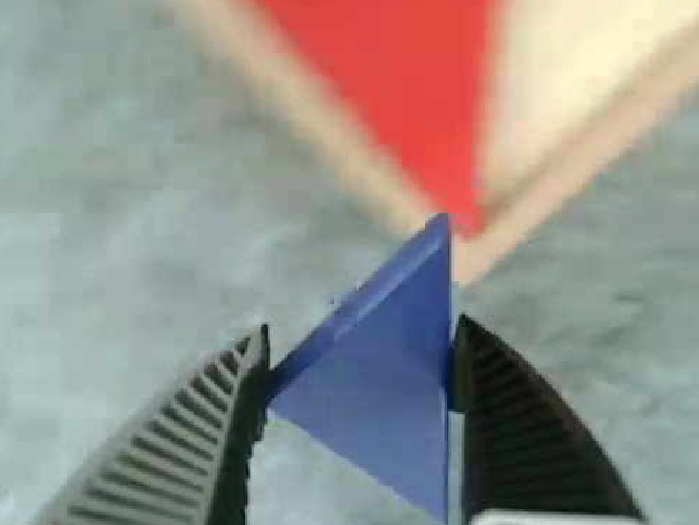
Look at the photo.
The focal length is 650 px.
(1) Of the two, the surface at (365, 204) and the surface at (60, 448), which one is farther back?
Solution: The surface at (60, 448), by depth.
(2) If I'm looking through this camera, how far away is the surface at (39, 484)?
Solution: It's roughly 8.4 inches from the lens.
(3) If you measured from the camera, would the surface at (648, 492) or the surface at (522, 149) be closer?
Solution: That's the surface at (522, 149).
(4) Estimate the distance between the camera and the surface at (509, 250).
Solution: The depth is 6.8 inches.
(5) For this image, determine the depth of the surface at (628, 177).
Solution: That's 6.4 inches.
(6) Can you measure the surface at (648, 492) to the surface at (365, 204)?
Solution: roughly 5.3 inches
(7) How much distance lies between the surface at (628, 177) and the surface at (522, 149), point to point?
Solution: Somewhere around 1.1 inches.
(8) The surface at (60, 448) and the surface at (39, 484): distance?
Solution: About 0.8 inches.
